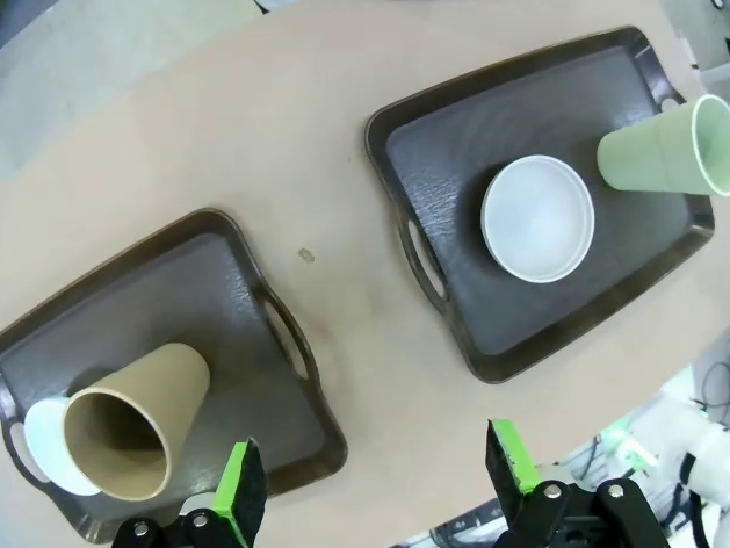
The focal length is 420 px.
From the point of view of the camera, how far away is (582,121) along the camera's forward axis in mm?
423

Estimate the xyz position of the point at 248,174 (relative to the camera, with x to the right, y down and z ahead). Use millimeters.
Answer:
(-107, -92, 372)

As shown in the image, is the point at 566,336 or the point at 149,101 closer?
the point at 149,101

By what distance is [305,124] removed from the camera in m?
0.376

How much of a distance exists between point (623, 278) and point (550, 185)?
6.96 inches

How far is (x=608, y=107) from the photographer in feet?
1.406

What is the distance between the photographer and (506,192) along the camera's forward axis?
0.388 m

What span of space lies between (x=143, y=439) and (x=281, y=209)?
0.788 feet

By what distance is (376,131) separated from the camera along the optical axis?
379mm

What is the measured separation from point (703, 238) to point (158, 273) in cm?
65.6

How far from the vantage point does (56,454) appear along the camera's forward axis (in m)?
0.330

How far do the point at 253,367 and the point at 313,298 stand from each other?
8.9cm

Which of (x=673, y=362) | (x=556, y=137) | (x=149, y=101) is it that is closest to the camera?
(x=149, y=101)

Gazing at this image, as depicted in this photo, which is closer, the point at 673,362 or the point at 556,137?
the point at 556,137

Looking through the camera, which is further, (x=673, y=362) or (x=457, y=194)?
(x=673, y=362)

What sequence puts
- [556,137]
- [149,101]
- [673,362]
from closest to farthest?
1. [149,101]
2. [556,137]
3. [673,362]

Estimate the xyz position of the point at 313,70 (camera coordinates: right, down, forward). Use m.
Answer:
(-0.048, -0.195, 0.370)

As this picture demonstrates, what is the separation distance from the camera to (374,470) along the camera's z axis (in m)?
0.433

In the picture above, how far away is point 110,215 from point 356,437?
337 millimetres

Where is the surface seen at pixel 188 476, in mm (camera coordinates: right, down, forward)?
(-191, 219, 393)

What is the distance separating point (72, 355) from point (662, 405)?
0.851 m

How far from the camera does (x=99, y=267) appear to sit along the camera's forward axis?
1.133ft

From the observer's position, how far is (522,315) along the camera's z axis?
0.433 meters
